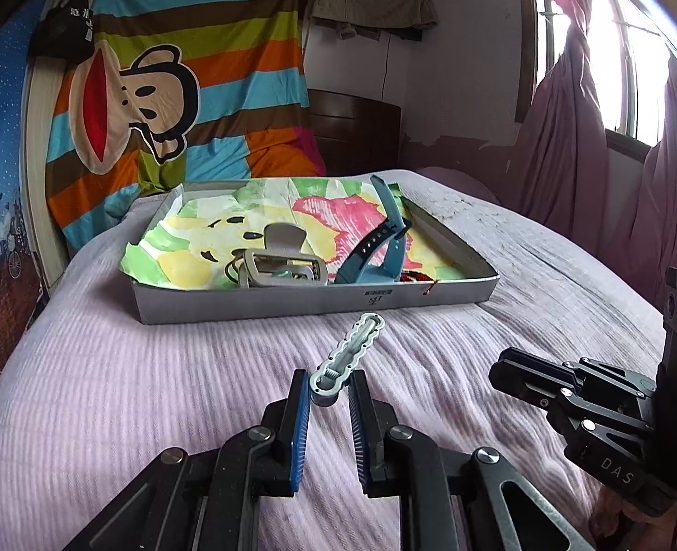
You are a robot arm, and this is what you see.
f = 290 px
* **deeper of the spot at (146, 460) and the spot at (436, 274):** spot at (436, 274)
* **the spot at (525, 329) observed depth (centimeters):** 23.7
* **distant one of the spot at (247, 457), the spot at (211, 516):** spot at (247, 457)
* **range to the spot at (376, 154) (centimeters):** 169.8
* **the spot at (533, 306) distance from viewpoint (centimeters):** 26.8
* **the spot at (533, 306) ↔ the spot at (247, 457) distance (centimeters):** 32.1
